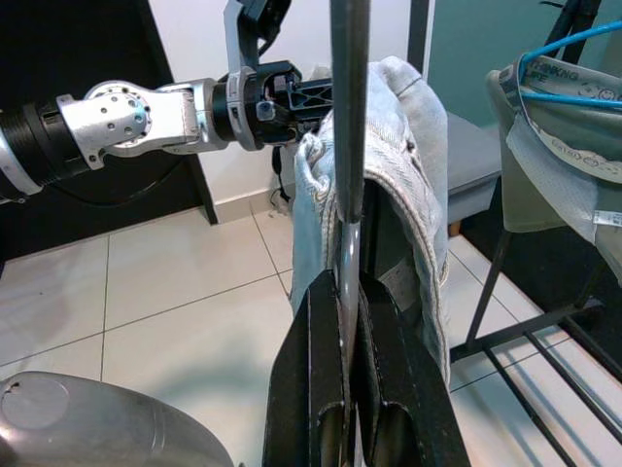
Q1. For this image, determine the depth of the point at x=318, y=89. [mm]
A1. approximately 286 millimeters

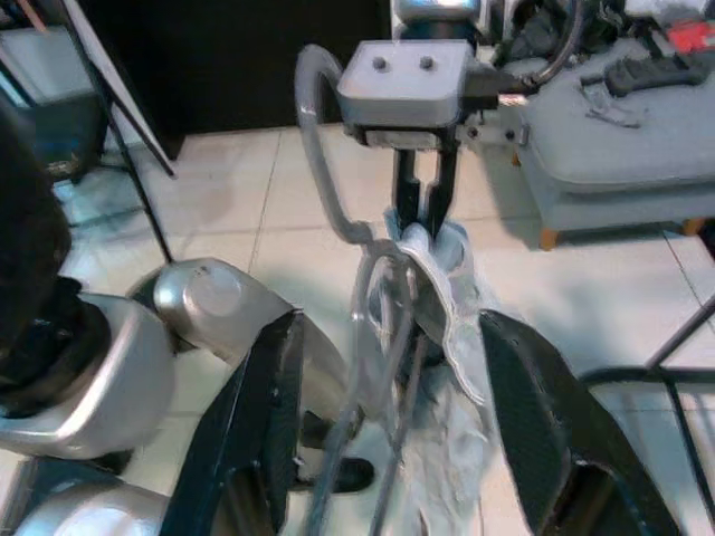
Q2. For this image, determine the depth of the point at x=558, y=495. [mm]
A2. approximately 70 millimeters

